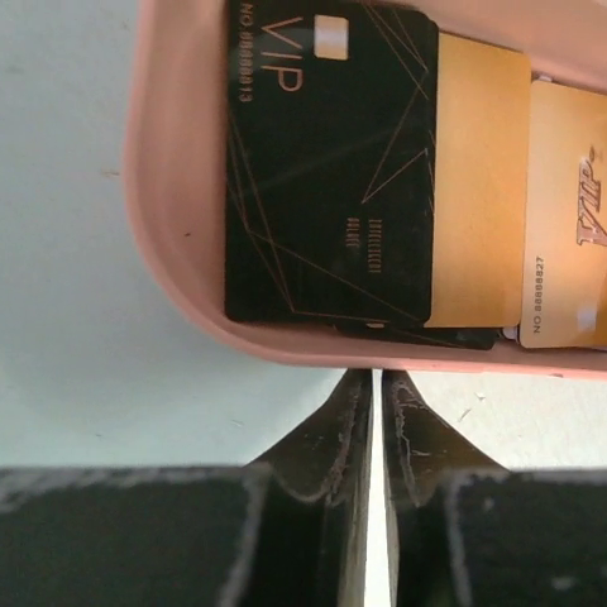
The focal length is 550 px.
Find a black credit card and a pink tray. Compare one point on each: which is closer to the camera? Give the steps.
Black credit card: at (333, 60), depth ≈ 14.3 cm
Pink tray: at (605, 47), depth ≈ 16.4 cm
Depths: 14.3 < 16.4
Closer to the camera: black credit card
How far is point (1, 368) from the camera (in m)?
0.13
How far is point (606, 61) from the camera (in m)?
0.17
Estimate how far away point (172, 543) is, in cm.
3.1
